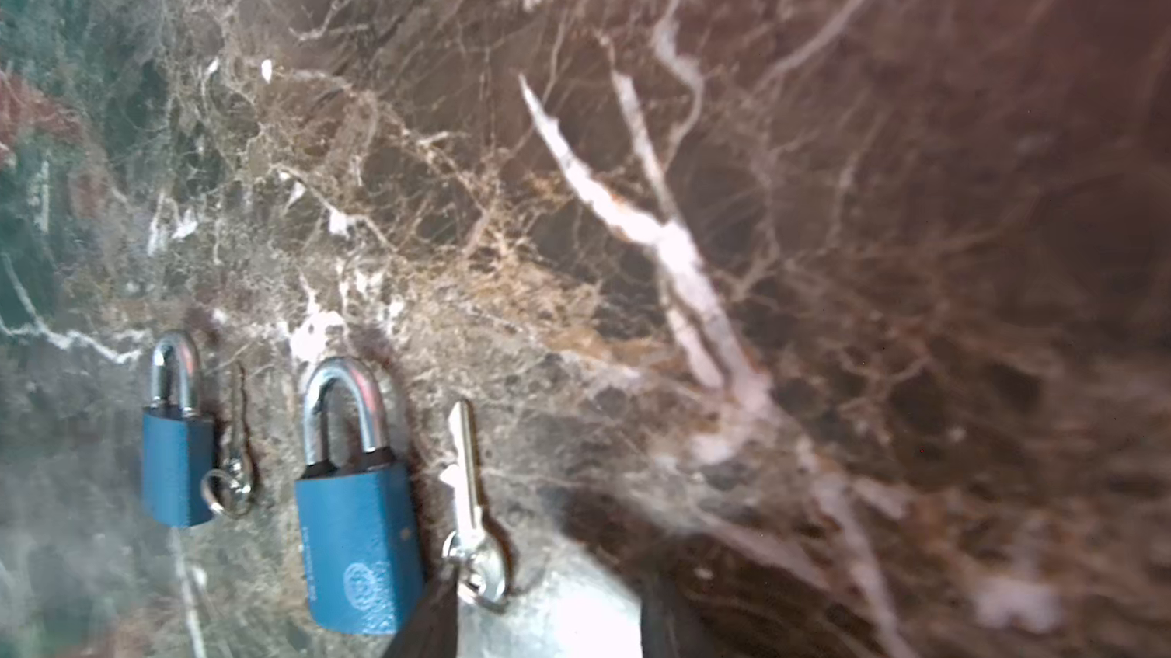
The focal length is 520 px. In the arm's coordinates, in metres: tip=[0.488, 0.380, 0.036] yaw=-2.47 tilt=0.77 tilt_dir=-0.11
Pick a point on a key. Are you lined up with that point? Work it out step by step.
Key: at (472, 548)
Spot straight below the gripper: (580, 576)
Offset right in the picture ≈ -0.028 m
Offset up in the picture ≈ 0.000 m
Picture right, in the arm's axes = (cos(yaw), sin(yaw)) = (cos(-2.47), sin(-2.47)) = (-0.783, -0.622)
Picture up, in the arm's axes = (-sin(yaw), cos(yaw)) = (0.622, -0.783)
Move = offset right × picture right + offset up × picture up = -0.028 × (-0.783, -0.622) + 0.000 × (0.622, -0.783) = (0.022, 0.017) m
Goal = tip + move = (0.488, 0.380) + (0.022, 0.017) = (0.510, 0.397) m
Length of the move = √(0.022² + 0.017²) = 0.028 m
Lined up (within 0.02 m)? 0.028 ≥ 0.02, so no
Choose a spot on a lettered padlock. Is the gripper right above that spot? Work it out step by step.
Lettered padlock: at (363, 560)
Spot straight below the gripper: (580, 576)
Offset right in the picture ≈ -0.052 m
Offset up in the picture ≈ -0.004 m
Picture right, in the arm's axes = (cos(yaw), sin(yaw)) = (cos(-2.47), sin(-2.47)) = (-0.783, -0.622)
Picture up, in the arm's axes = (-sin(yaw), cos(yaw)) = (0.622, -0.783)
Move = offset right × picture right + offset up × picture up = -0.052 × (-0.783, -0.622) + (-0.004) × (0.622, -0.783) = (0.038, 0.035) m
Goal = tip + move = (0.488, 0.380) + (0.038, 0.035) = (0.526, 0.415) m
Length of the move = √(0.038² + 0.035²) = 0.052 m
Lined up (within 0.02 m)? 0.052 ≥ 0.02, so no
